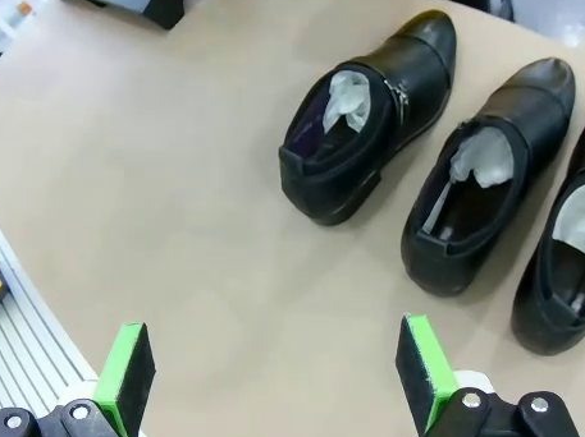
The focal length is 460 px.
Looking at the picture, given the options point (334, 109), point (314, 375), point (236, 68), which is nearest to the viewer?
point (314, 375)

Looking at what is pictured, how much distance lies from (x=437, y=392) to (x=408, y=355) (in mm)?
29

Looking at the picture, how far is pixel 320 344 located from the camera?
15.96 inches

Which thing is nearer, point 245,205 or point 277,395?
point 277,395

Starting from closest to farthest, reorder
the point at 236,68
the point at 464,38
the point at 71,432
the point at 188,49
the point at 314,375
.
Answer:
1. the point at 71,432
2. the point at 314,375
3. the point at 464,38
4. the point at 236,68
5. the point at 188,49

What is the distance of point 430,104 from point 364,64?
0.264ft

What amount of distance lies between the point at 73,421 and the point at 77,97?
0.698m

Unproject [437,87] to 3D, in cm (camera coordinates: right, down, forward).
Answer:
(14.3, -12.7, 42.8)

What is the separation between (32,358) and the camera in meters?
0.672

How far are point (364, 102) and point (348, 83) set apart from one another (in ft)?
0.080

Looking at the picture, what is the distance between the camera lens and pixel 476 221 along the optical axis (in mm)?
329

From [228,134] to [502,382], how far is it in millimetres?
391

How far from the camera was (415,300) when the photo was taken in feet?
1.289

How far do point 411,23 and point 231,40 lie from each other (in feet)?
0.841

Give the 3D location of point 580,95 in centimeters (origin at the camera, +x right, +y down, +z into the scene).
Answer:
(30.2, -12.4, 40.7)

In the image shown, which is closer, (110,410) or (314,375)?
(110,410)

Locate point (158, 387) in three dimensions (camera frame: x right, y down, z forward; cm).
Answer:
(-13.4, 17.3, 43.6)

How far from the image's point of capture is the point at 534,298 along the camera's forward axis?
28.3 cm

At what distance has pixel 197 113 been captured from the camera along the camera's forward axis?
1.850 ft

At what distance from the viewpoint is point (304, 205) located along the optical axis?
40.9 cm

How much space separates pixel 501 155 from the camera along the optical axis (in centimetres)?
34.2

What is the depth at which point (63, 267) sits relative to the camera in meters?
0.540
